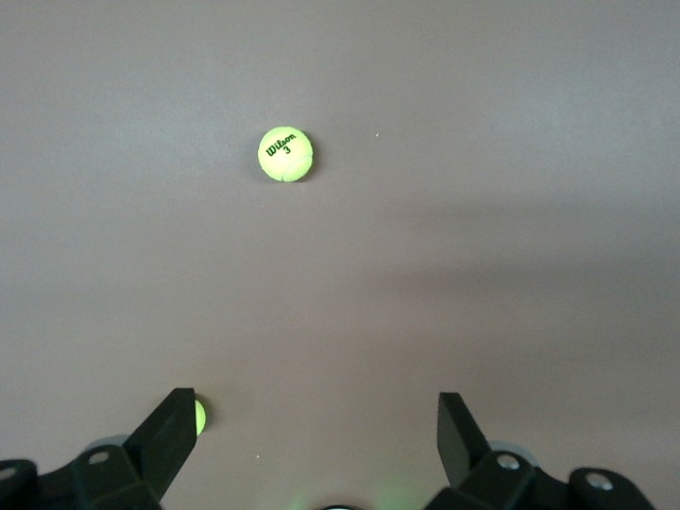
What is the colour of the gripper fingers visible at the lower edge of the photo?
The gripper fingers are black.
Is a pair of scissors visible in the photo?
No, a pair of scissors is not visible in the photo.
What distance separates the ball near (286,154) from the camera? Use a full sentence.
In camera coordinates, the ball near (286,154) has a depth of 49.6 centimetres.
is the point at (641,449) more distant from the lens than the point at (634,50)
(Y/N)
Y
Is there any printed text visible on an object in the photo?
Yes, there is printed text visible in the photo.
